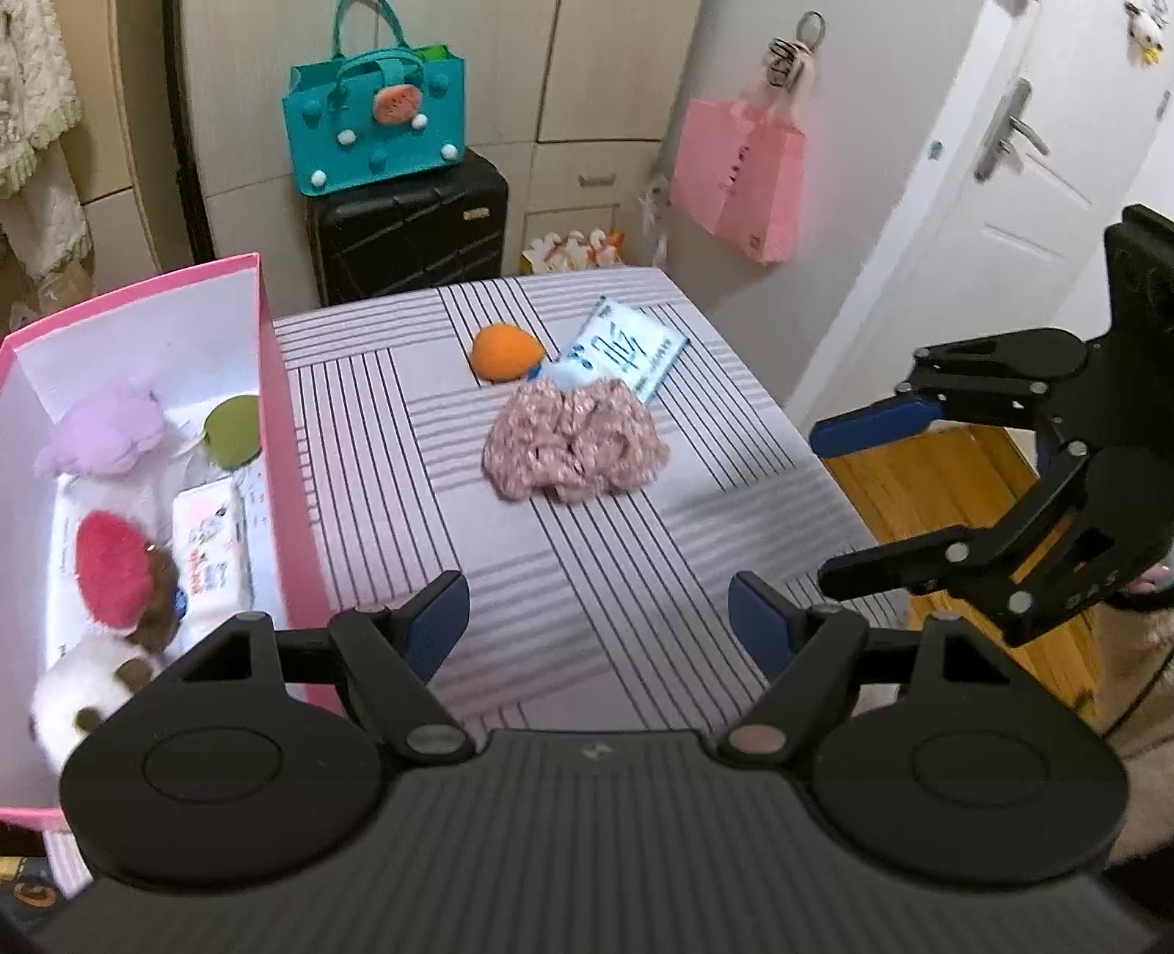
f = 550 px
Q: Suppose we store range-from-camera for the blue-and-white tissue pack and the teal handbag. Which gets the minimum of the two ranges, the blue-and-white tissue pack or the teal handbag? Answer in JSON.
A: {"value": "the blue-and-white tissue pack"}
Q: Does the right side of the frame lie nearer to the teal handbag than the left side does? Answer in JSON.
A: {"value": "no"}
Q: With pixel columns counted from the left edge, is the centre column minus the teal handbag's column negative or positive? Answer in JSON.
A: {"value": "positive"}
Q: Which would take more wrapping paper to cover completely, the pink floral cloth at (x=585, y=442) or the pink bag at (x=739, y=160)? Answer in JSON.
A: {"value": "the pink bag"}
